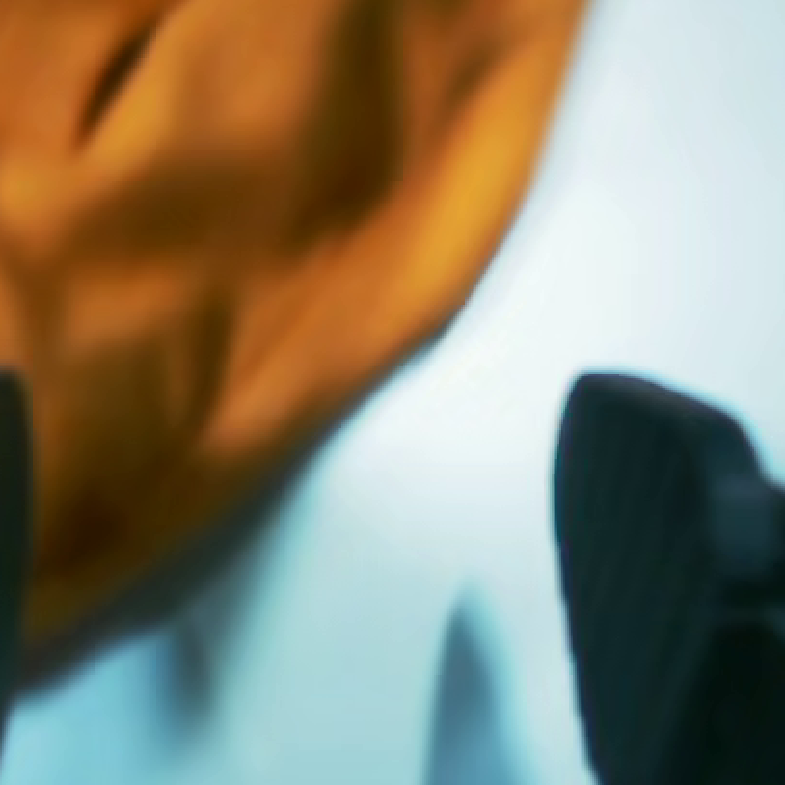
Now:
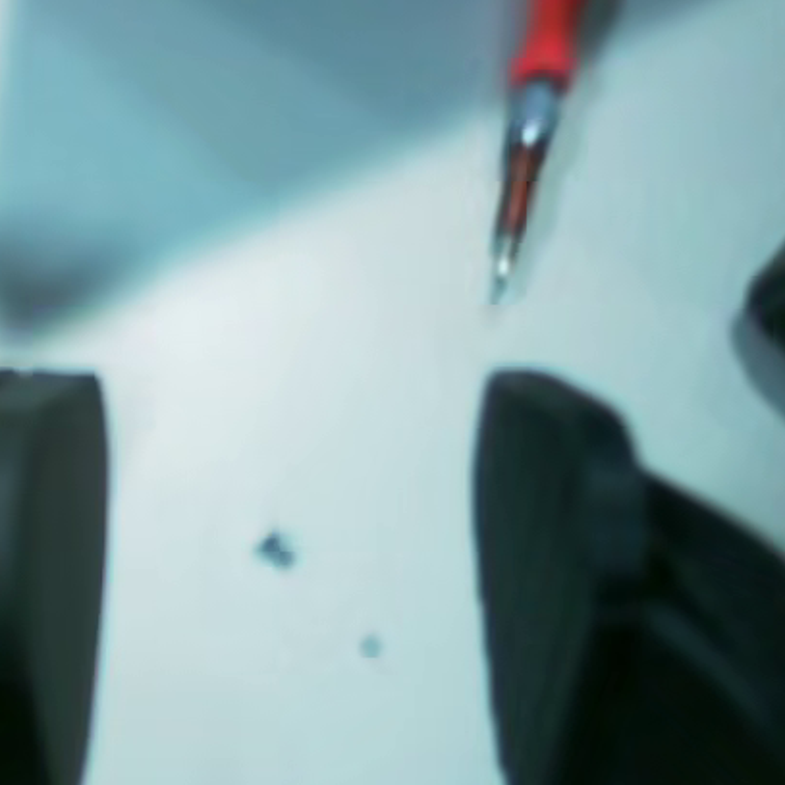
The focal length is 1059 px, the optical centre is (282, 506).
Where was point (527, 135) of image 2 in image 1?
out of view
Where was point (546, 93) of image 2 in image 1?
out of view
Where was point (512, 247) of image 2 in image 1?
out of view
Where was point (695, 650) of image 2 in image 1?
on the gripper
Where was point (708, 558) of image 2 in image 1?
on the gripper
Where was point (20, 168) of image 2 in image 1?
out of view
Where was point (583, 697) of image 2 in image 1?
on the gripper
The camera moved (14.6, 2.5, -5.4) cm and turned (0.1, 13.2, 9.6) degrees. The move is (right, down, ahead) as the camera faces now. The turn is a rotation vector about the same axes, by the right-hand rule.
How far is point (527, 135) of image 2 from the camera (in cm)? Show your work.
Match in image 1: out of view, so can't triangulate
Depth by eye: about 27.2 cm
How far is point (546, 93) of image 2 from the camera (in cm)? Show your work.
Match in image 1: out of view, so can't triangulate
Depth by eye: about 27.4 cm
